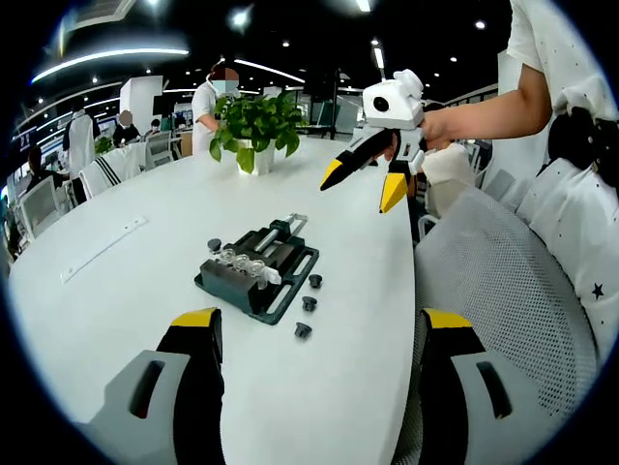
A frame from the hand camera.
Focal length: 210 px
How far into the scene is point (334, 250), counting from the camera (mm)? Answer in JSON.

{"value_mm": 354}

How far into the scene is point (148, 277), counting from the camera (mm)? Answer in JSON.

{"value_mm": 240}

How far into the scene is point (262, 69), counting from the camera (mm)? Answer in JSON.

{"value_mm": 4107}

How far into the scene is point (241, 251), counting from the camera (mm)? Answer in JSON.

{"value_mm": 257}

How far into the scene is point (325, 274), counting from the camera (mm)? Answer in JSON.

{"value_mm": 299}

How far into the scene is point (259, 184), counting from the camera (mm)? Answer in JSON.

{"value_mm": 611}

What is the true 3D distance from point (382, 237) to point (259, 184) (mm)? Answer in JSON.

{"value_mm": 406}

